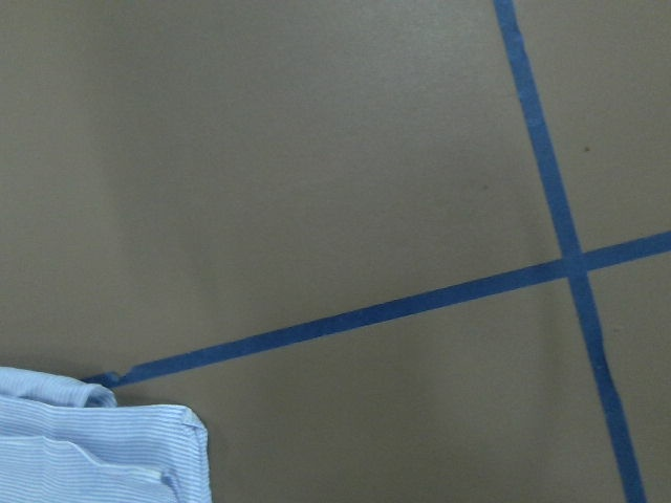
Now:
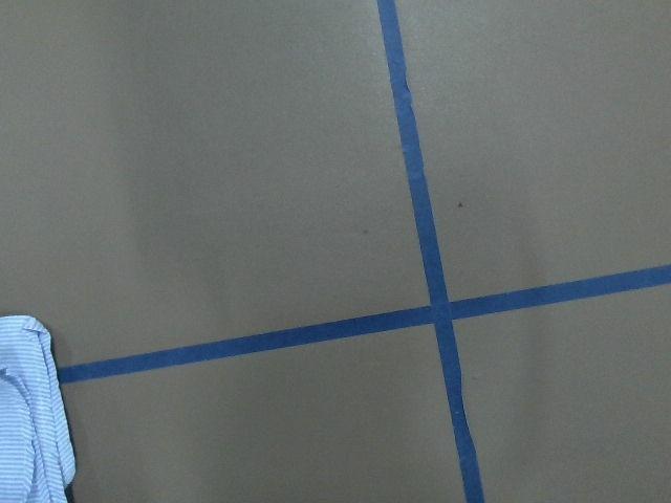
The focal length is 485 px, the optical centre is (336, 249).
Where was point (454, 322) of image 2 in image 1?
[589, 273]
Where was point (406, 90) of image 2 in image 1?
[517, 33]
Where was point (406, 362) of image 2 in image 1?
[540, 319]
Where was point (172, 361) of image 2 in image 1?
[292, 335]
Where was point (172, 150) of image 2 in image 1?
[272, 120]
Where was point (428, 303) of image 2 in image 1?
[559, 256]
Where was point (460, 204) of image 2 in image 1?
[586, 149]
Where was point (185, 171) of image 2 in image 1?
[287, 140]
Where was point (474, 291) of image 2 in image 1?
[608, 240]
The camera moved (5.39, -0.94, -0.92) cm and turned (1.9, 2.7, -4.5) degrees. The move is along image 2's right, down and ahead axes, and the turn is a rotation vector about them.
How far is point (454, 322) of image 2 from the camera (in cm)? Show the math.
Same point in image 1: (589, 273)
Lens distortion: small
Without the rotation = (589, 273) rotated by (-1.9, -2.7, 4.5) degrees = (558, 307)
Parallax in x = 558 − 454 = 104 px
Pixels from centre = 558 − 336 = 222 px
Depth = (focal length × move right − pixels from centre × move ahead) / parallax = (485 × 5.39 − 222 × (-0.92)) / 104 = (2614.15 − (-204.24)) / 104 = 2818.39 / 104 = 27.1 cm
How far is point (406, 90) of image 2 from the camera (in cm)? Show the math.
Same point in image 1: (517, 33)
Lens distortion: small
Without the rotation = (517, 33) rotated by (-1.9, -2.7, 4.5) degrees = (504, 69)
Parallax in x = 504 − 406 = 98 px
Pixels from centre = 504 − 336 = 168 px
Depth = (focal length × move right − pixels from centre × move ahead) / parallax = (485 × 5.39 − 168 × (-0.92)) / 98 = (2614.15 − (-154.56)) / 98 = 2768.71 / 98 = 28.3 cm
